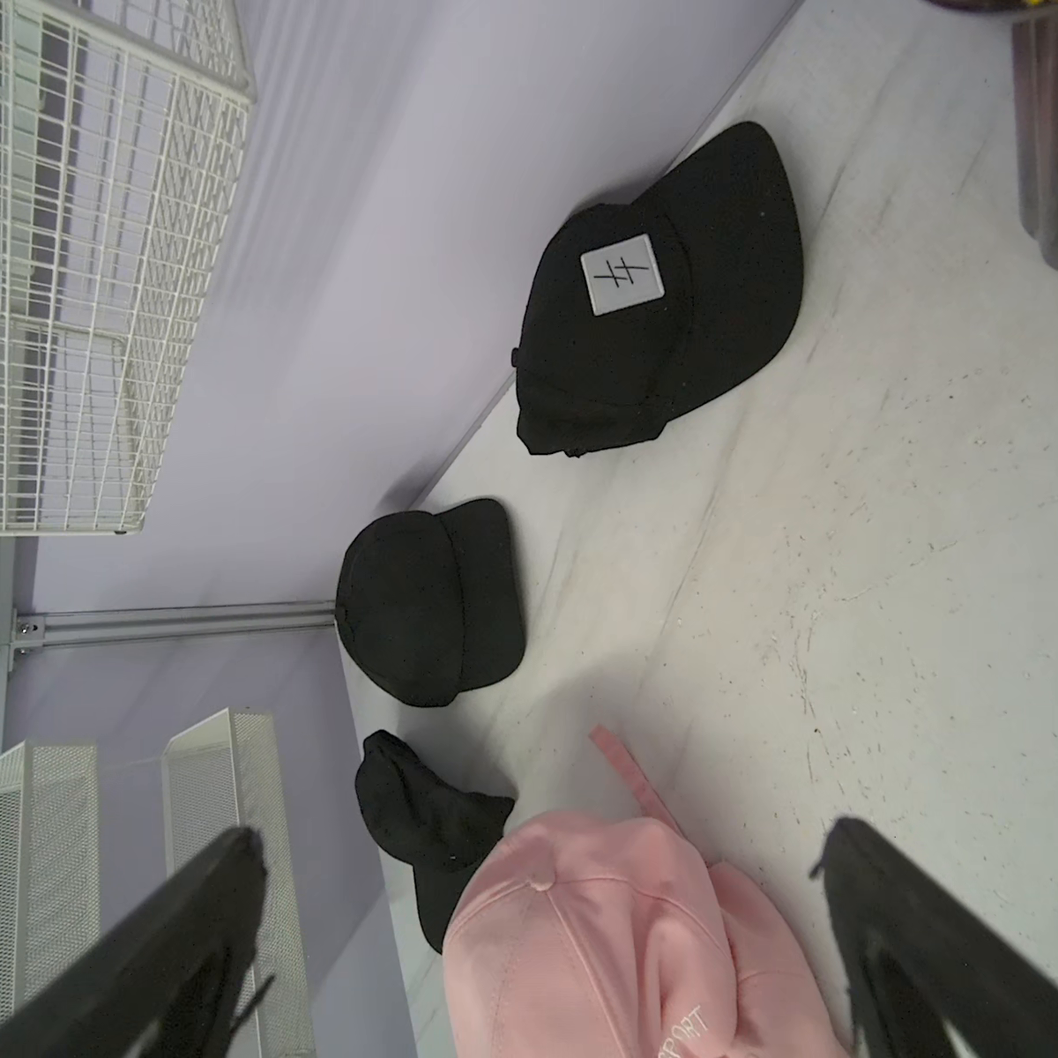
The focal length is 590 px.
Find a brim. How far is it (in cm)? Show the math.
Pixel: (726, 196)
Edge pixels: (711, 140), (736, 385)
Size in the image = √((736 - 711)² + (385 - 140)²) = 246 px
Actual size ≈ 16.1 cm
Depth = focal length · actual size / size in the image = 590 · 16.1 / 246 = 38.6 cm
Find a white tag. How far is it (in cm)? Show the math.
Pixel: (620, 270)
Edge pixels: (587, 284), (656, 264)
Size in the image = √((656 - 587)² + (284 - 264)²) = 72 px
Actual size ≈ 5.0 cm
Depth = focal length · actual size / size in the image = 590 · 5.0 / 72 = 41.0 cm
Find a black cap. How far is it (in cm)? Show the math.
Pixel: (661, 314)
Edge pixels: (517, 381), (797, 223)
Size in the image = √((797 - 517)² + (381 - 223)²) = 322 px
Actual size ≈ 20.9 cm
Depth = focal length · actual size / size in the image = 590 · 20.9 / 322 = 38.3 cm
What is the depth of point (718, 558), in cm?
41.9
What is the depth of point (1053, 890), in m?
0.276
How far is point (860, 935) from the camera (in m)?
0.085
